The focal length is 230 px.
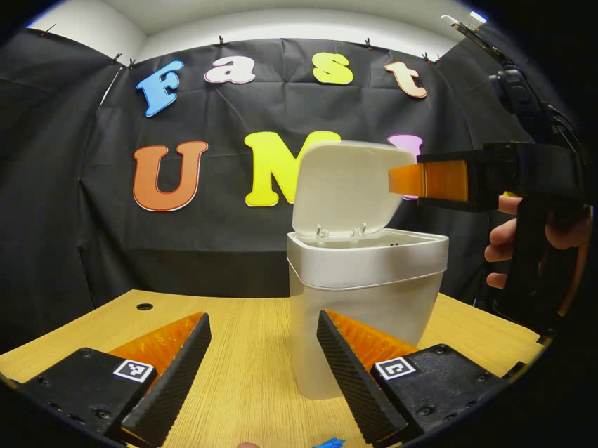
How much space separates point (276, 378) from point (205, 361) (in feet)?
0.464

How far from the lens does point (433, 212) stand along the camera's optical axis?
75.8cm

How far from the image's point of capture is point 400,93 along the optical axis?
2.633 ft

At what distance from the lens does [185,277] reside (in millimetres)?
655

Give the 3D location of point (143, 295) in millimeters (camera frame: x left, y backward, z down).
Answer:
(499, -569, 271)

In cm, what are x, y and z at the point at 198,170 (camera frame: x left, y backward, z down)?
(33.8, -69.0, -20.8)

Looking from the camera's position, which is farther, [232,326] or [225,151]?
[225,151]

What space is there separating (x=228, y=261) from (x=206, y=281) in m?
0.112

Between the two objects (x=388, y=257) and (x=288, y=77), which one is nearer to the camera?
(x=388, y=257)

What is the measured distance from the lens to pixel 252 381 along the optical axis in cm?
28.8

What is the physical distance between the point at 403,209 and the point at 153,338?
838 mm

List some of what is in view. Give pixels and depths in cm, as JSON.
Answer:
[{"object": "wooden desk", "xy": [242, 371], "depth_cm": 31.3}, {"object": "white desktop bin", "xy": [365, 295], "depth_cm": 21.1}]

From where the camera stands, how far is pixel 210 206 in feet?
2.249

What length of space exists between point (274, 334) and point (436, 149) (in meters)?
0.965

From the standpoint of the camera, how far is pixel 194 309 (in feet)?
1.785

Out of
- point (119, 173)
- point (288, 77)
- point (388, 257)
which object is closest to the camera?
point (388, 257)

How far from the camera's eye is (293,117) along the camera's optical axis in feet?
2.482

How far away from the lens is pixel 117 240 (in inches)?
23.96
